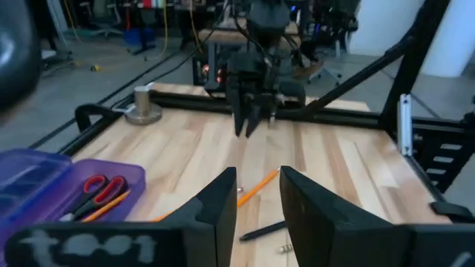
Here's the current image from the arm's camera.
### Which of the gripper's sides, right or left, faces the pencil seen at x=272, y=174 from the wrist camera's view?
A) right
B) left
A

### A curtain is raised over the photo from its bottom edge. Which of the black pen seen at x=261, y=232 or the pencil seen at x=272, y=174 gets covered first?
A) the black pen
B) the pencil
A

